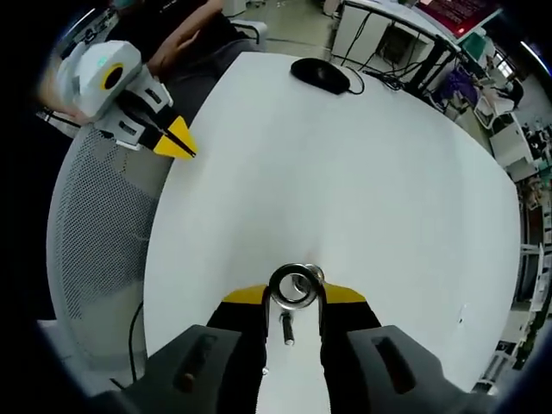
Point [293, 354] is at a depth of 18 cm.
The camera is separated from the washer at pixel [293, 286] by 20 cm.
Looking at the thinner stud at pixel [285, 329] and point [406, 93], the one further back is point [406, 93].
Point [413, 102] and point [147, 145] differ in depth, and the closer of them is point [147, 145].
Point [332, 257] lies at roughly 21 cm from the camera.
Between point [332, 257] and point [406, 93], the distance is 40 cm.
